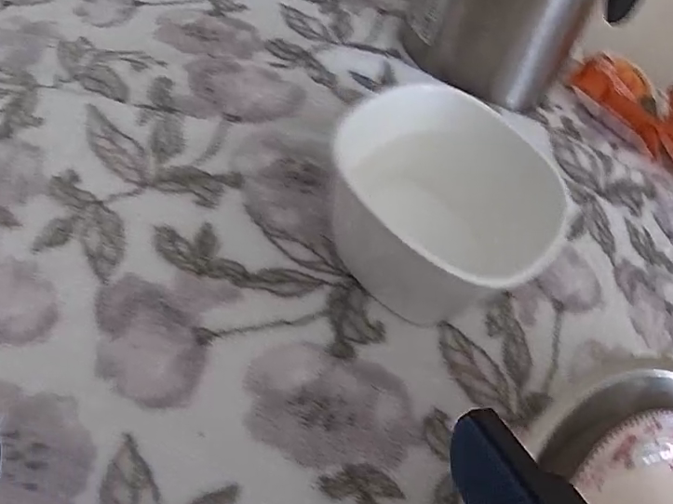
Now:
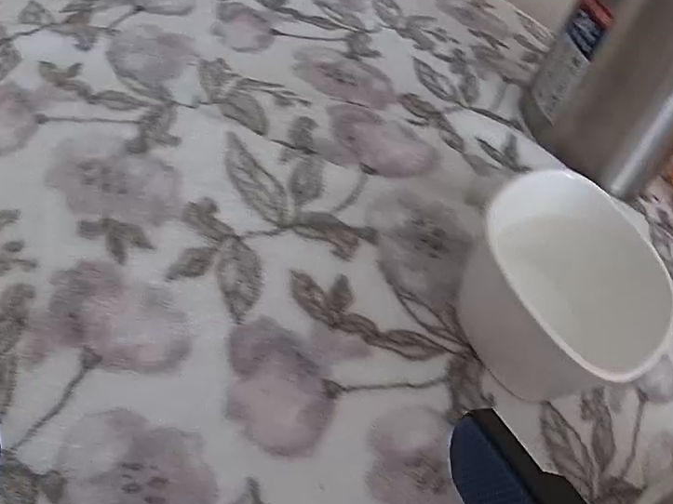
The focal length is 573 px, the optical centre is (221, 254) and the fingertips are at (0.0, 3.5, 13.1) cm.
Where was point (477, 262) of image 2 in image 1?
[339, 189]
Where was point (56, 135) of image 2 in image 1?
out of view
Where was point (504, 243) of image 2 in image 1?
[363, 166]
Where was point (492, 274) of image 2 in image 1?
[351, 198]
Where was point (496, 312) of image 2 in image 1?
[365, 237]
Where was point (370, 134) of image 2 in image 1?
[229, 83]
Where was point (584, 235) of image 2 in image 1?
[457, 147]
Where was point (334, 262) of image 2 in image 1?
[198, 212]
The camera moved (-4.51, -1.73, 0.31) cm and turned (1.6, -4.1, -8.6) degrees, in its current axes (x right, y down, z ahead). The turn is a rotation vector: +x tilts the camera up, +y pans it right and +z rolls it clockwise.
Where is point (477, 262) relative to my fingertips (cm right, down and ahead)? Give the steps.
In image 1: (339, 189)
Lens distortion: too large to triangulate
Depth ≈ 23.8 cm
Right of the camera ≈ 11.5 cm
Down from the camera ≈ 0.4 cm
Offset = (right, down, depth) − fingertips = (11.5, 0.4, 23.8) − (0.0, 3.5, 13.1) = (11.5, -3.1, 10.7) cm
Between the fingers? no
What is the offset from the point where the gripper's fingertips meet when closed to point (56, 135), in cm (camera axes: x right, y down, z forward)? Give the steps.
In image 1: out of view, so can't triangulate
Depth ≈ 31.1 cm
Right of the camera ≈ -9.4 cm
Down from the camera ≈ -6.8 cm
Offset = (right, down, depth) − fingertips = (-9.4, -6.8, 31.1) − (0.0, 3.5, 13.1) = (-9.4, -10.3, 18.0) cm
Between the fingers? no
